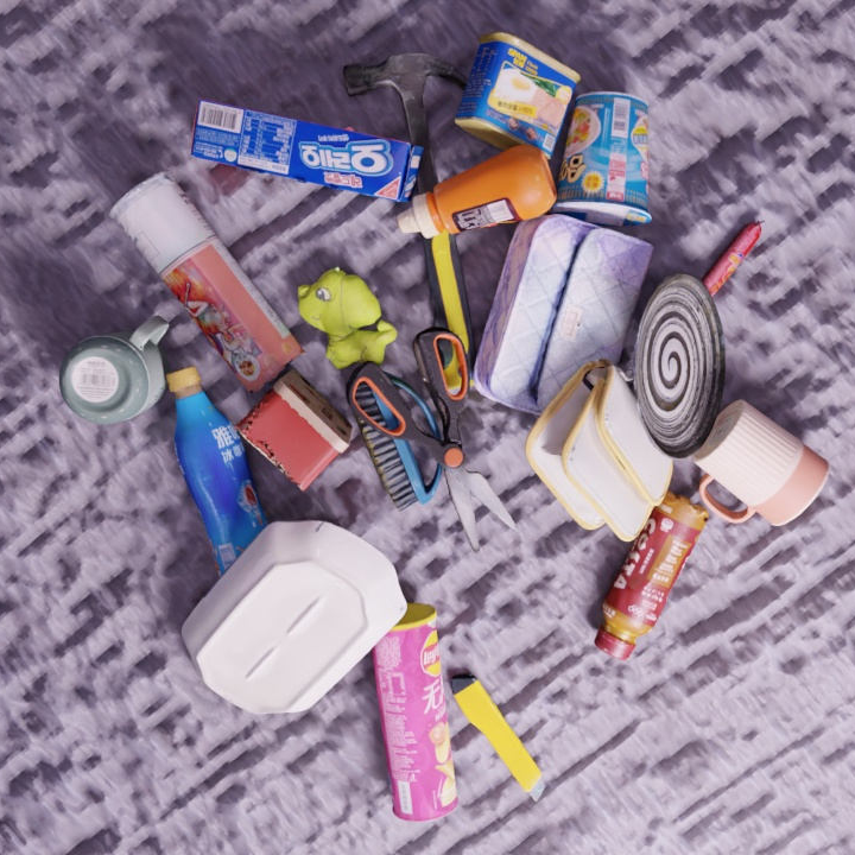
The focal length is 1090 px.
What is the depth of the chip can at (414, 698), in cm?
111.1
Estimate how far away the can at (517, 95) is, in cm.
101.6
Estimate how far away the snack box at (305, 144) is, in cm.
101.3
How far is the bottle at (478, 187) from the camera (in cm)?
101.0
